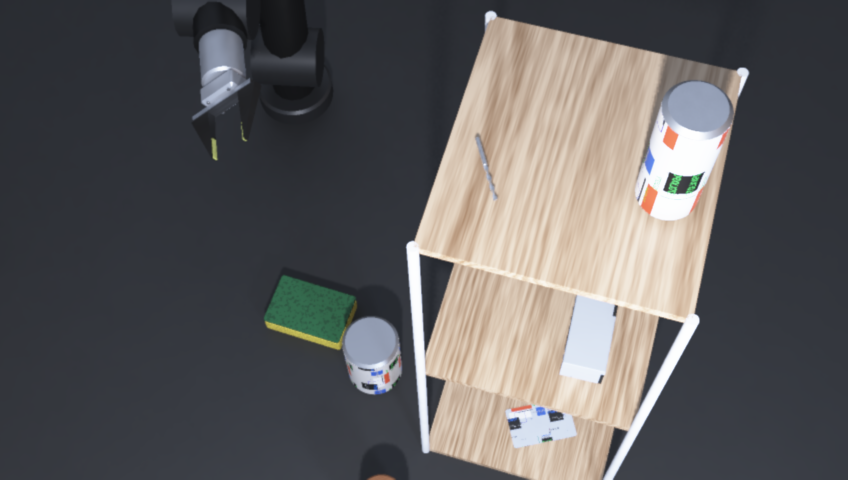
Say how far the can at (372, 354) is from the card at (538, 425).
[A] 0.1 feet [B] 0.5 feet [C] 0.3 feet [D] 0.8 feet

[D] 0.8 feet

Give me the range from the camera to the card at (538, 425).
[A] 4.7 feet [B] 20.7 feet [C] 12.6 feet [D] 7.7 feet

[A] 4.7 feet

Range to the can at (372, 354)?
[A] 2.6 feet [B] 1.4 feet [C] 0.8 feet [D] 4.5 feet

[D] 4.5 feet

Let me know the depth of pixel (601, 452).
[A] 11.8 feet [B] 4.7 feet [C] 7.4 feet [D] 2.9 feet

[B] 4.7 feet

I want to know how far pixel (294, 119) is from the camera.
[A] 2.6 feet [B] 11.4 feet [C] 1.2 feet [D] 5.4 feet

[D] 5.4 feet

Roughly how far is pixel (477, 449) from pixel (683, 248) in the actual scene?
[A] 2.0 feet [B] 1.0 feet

[A] 2.0 feet

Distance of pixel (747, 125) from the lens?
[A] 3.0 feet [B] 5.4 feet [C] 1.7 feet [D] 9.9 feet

[B] 5.4 feet

